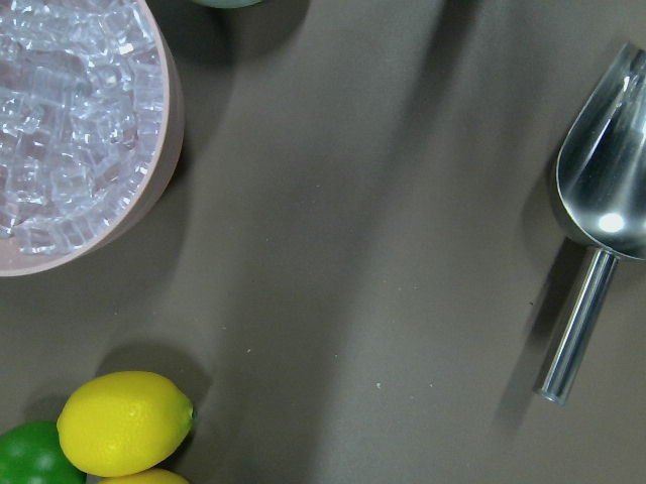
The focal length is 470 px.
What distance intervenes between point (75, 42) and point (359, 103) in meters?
0.189

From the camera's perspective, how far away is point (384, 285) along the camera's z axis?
13.30 inches

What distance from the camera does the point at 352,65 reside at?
33.9cm

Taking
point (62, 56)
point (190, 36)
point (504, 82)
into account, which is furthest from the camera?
point (190, 36)

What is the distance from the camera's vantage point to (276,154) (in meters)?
0.345

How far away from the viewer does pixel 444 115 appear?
332 millimetres

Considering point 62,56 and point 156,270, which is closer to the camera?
point 62,56

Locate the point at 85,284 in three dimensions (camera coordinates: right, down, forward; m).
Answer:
(-0.185, 0.034, 0.360)

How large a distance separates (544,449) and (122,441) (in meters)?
0.286

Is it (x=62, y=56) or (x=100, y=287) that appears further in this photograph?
(x=100, y=287)

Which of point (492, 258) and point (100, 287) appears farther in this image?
point (100, 287)

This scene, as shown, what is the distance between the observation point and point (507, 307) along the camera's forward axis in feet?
1.081

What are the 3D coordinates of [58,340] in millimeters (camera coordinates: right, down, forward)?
(-207, 78, 363)

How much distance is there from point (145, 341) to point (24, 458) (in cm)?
10.6

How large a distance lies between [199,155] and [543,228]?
25.5 cm

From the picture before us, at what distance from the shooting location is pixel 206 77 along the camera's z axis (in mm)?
350

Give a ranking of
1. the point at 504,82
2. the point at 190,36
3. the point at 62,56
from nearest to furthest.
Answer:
the point at 62,56 < the point at 504,82 < the point at 190,36

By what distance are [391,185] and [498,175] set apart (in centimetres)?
7.5

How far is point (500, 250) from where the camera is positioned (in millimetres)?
329

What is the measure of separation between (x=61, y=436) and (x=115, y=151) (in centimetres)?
19.0

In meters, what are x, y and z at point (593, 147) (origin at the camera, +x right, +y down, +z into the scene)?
(0.174, -0.060, 0.302)

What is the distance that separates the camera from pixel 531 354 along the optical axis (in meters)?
0.328

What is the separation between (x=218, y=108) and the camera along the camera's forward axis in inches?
13.74
